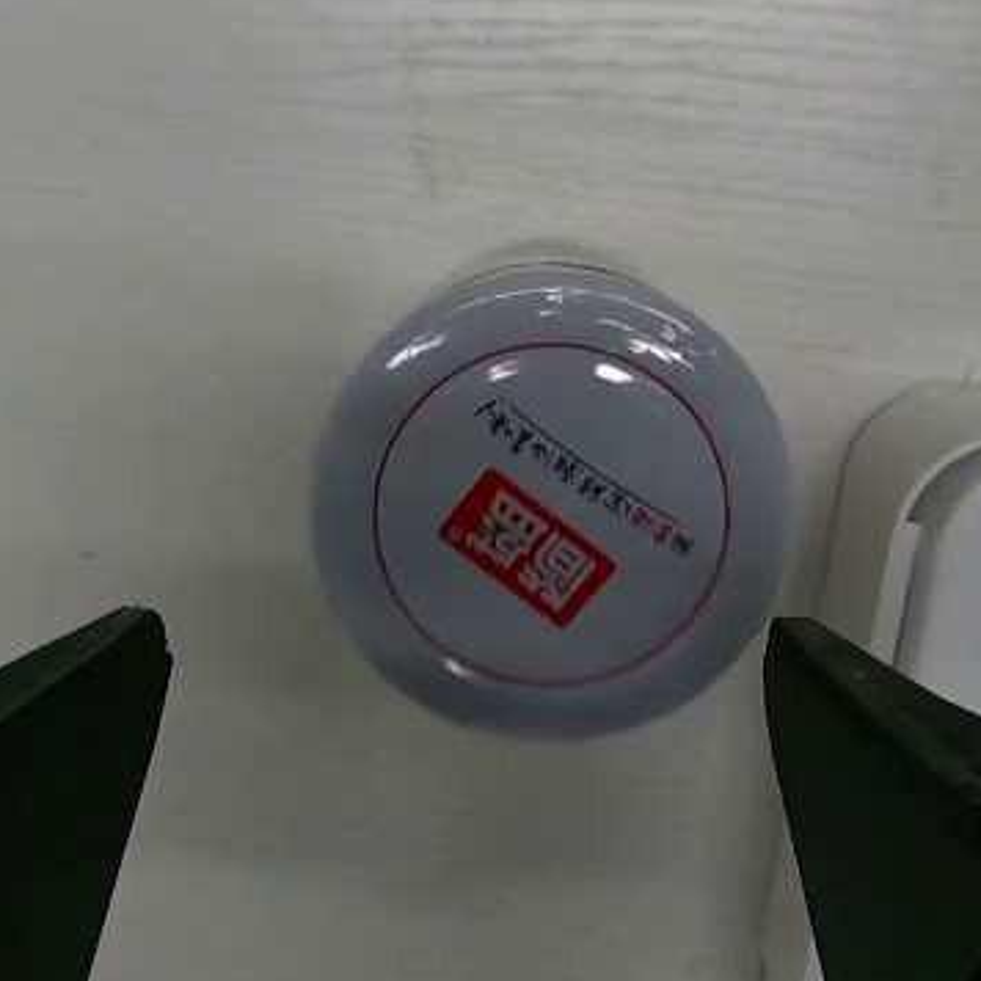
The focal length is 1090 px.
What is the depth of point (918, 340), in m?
0.220
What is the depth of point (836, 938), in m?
0.117
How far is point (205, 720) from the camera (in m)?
0.247
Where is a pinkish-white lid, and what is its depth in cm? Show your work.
Location: (558, 522)
Opposite edges: (384, 673), (717, 340)
Span in the image = sqrt((717 - 384)^2 + (673 - 340)^2) = 471 px
Real span ≈ 6.0 cm
Depth = focal length * real span / span in the image = 1090 * 6.0 / 471 = 13.9 cm
